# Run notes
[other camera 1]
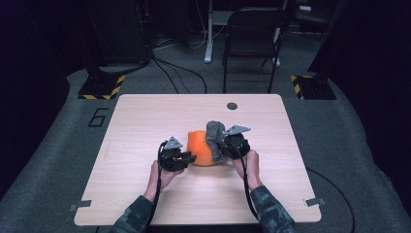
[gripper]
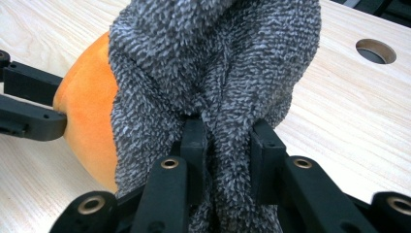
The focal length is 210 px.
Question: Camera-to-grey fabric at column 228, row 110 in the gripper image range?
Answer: ~84mm.

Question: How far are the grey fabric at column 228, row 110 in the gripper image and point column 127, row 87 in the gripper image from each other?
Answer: ~41mm.

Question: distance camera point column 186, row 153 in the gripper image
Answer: ~72mm.

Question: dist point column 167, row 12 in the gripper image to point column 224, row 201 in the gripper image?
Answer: ~73mm.

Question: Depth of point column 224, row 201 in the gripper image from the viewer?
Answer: ~81mm.

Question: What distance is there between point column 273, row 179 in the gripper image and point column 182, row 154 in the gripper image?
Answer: ~34mm.

